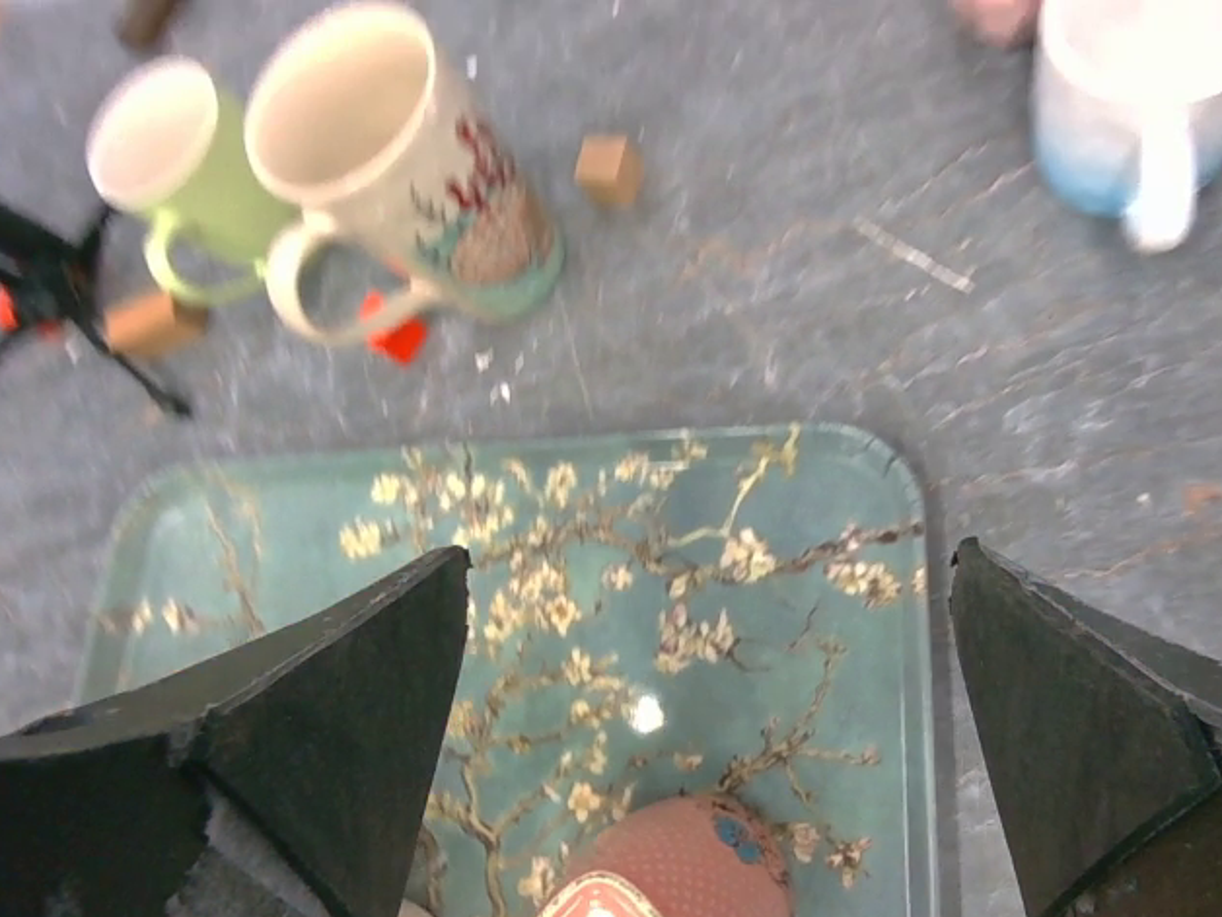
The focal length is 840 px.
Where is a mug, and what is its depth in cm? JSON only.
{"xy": [329, 96], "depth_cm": 37.6}
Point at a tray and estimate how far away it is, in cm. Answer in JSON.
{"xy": [701, 604], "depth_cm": 38.0}
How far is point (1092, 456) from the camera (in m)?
0.36
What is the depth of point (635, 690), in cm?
37.7
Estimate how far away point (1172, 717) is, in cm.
7.8
